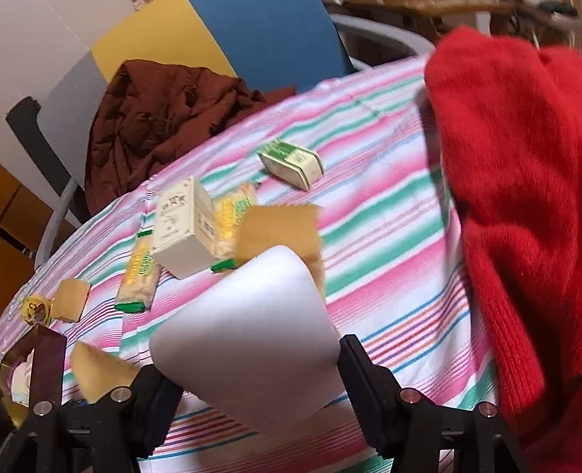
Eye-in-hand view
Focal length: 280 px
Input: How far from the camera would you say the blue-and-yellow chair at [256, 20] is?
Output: ~69.1 centimeters
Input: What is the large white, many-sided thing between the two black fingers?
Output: It looks like a white container with flat, angled sides.
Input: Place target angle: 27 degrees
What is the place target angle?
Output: The place target angle is 27 degrees.
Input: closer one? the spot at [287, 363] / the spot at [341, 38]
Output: the spot at [287, 363]
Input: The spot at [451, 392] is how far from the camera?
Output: ~13.1 centimeters
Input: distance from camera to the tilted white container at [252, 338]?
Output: ~8.4 centimeters
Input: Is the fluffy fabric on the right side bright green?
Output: No, it's red.
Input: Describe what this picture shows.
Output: A black gripper is over a striped cloth with small boxes and packets on it, with fabric and furniture around the edges.
